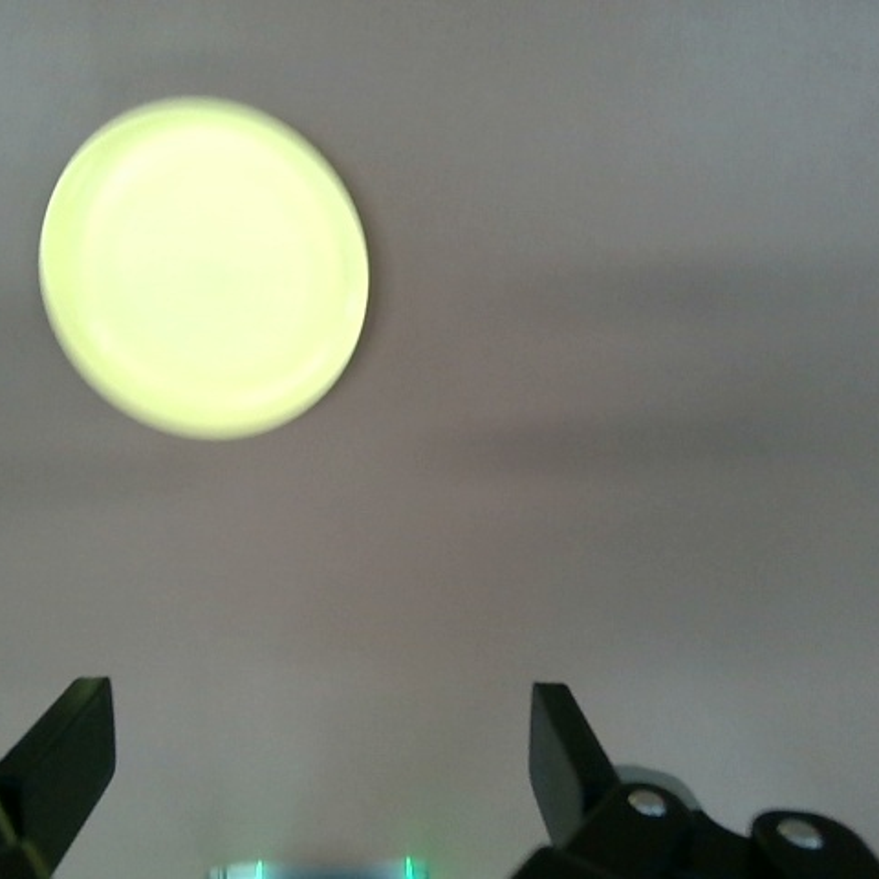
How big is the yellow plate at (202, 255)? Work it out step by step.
Real span ≈ 19.3 cm
Edge pixels: (204, 99), (204, 436)
Span in pixels = 436 - 99 = 337 px
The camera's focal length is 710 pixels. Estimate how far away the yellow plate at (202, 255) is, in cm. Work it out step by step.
Distance = focal length · real span / span in pixels = 710 · 19.3 / 337 = 40.7 cm
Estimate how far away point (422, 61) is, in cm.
37.6
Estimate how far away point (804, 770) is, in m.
0.581
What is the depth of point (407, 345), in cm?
43.7
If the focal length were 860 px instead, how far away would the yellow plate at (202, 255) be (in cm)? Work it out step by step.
Distance = focal length · real span / span in pixels = 860 · 19.3 / 337 = 49.3 cm
